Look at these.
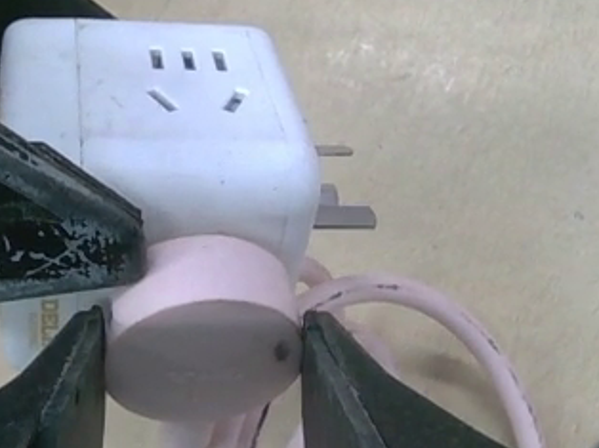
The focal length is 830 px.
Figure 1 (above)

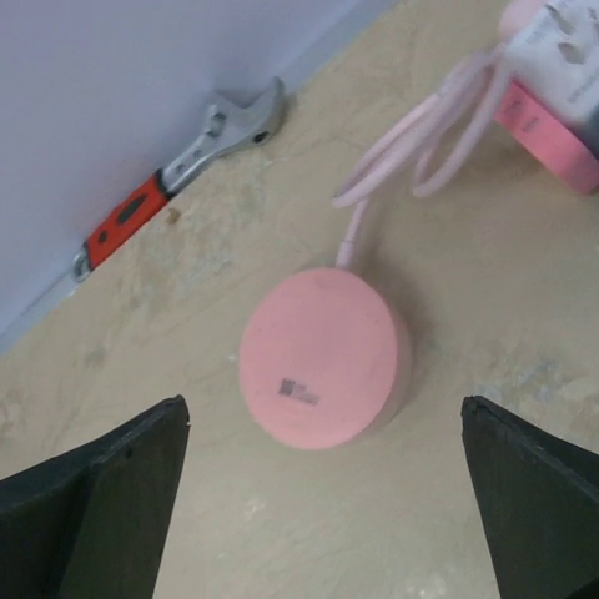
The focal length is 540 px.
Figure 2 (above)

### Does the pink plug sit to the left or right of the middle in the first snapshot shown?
left

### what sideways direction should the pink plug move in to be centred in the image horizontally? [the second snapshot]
left

